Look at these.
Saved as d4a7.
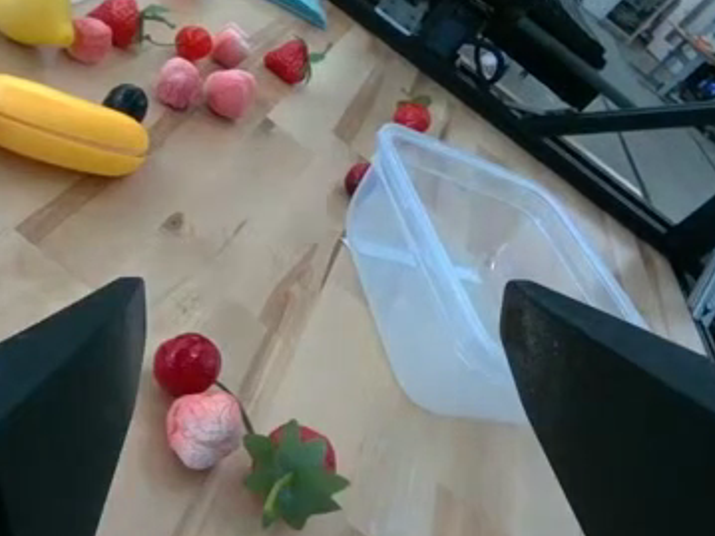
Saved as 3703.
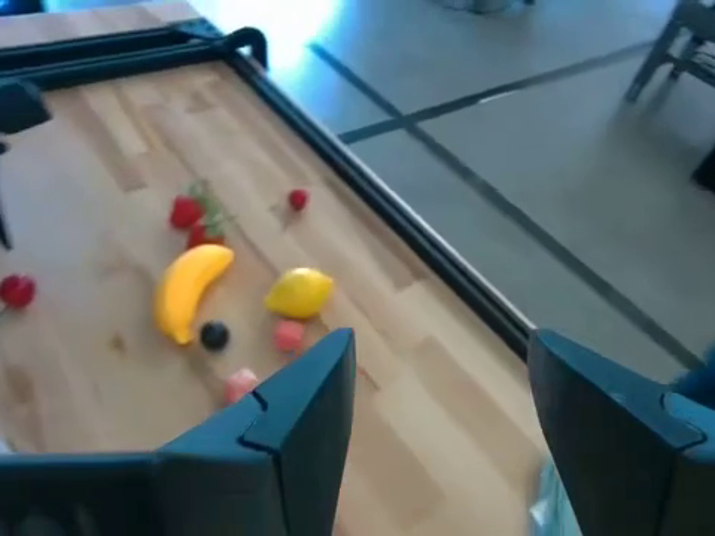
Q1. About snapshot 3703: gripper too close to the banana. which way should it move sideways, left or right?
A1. Right.

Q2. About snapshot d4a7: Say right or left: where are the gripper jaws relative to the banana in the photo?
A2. Right.

